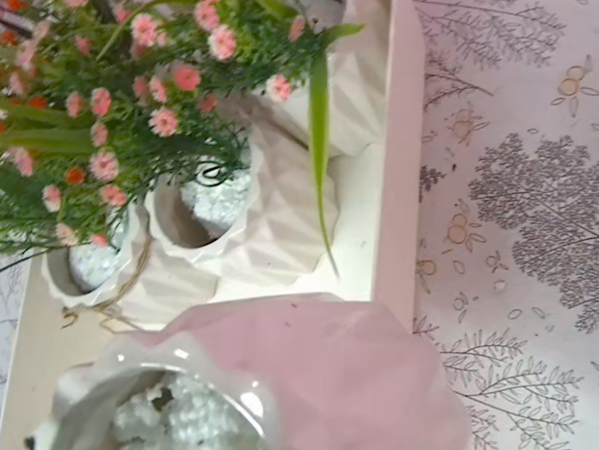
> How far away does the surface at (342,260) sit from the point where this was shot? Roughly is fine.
I'd say 34 cm.
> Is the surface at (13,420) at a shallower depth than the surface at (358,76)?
No
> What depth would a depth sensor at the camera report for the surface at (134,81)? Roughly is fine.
Somewhere near 24 cm.
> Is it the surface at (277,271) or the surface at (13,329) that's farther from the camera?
I'd go with the surface at (13,329).
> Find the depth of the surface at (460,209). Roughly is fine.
Looks like 30 cm.
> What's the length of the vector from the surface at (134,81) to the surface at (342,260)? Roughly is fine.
~16 cm
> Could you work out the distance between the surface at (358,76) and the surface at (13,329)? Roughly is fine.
Roughly 38 cm in a straight line.
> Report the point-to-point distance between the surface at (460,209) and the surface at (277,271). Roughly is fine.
Roughly 11 cm in a straight line.
